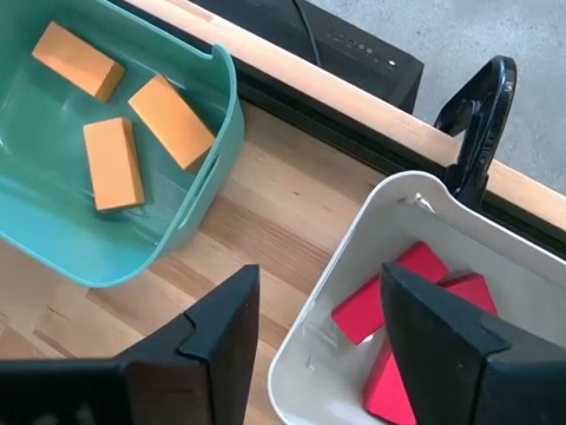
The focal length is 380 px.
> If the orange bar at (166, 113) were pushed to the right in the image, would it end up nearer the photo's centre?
yes
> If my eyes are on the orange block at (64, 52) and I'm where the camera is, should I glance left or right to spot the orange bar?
right
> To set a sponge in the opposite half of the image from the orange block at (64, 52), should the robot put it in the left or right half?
right
